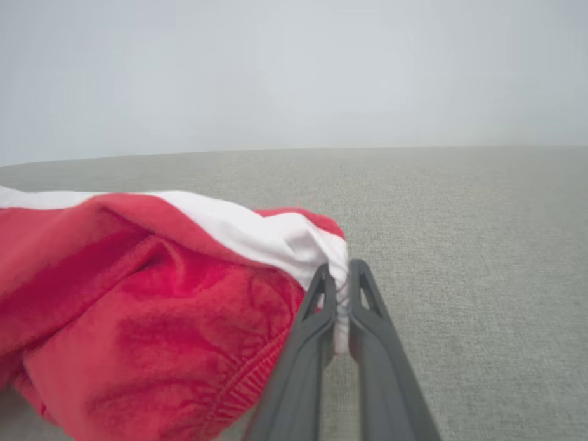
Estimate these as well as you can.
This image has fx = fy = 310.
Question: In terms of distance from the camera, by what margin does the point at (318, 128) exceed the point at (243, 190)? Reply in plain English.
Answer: From the viewpoint, the point at (318, 128) is farther than the point at (243, 190) by approximately 250mm.

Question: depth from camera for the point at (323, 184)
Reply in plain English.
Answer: The camera sees the point at (323, 184) at a depth of 291mm.

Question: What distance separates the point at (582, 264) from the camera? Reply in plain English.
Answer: The point at (582, 264) lies at roughly 172mm from the camera.

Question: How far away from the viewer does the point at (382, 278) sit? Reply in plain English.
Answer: The camera depth at the point at (382, 278) is 185mm.

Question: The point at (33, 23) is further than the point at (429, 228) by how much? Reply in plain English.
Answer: The point at (33, 23) is more remote from the camera than the point at (429, 228) by 336mm.

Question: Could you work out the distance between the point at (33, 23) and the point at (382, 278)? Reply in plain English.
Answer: A straight line from the point at (33, 23) to the point at (382, 278) would be 692mm long.

